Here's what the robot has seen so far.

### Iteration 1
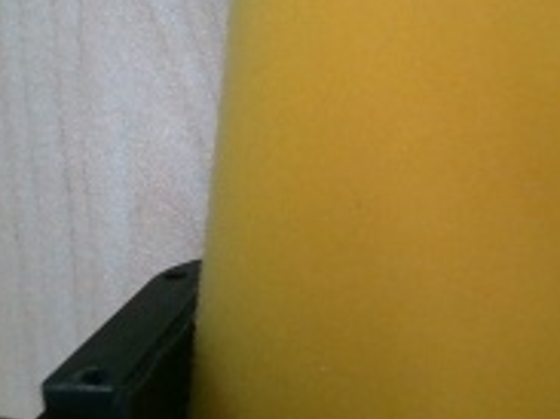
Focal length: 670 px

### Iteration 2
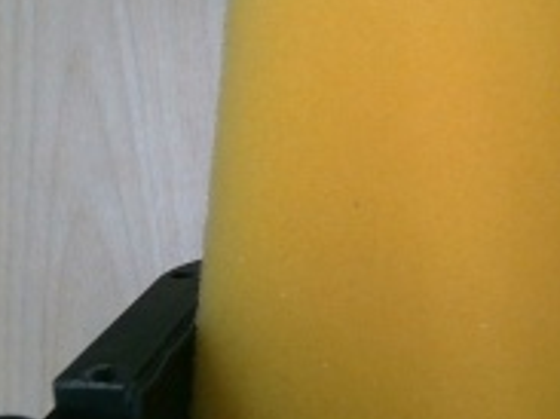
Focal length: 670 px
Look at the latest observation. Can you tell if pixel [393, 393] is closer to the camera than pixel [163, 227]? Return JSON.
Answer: {"value": true}
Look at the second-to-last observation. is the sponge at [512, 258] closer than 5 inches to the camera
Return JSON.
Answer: {"value": true}
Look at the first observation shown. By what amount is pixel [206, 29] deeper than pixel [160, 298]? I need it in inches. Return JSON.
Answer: {"value_in": 1.4}
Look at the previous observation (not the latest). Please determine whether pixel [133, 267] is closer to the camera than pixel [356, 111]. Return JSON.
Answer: {"value": false}
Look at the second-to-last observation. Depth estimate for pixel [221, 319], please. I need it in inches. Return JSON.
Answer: {"value_in": 3.0}
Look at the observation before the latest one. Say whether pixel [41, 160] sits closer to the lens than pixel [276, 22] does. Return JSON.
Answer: {"value": false}
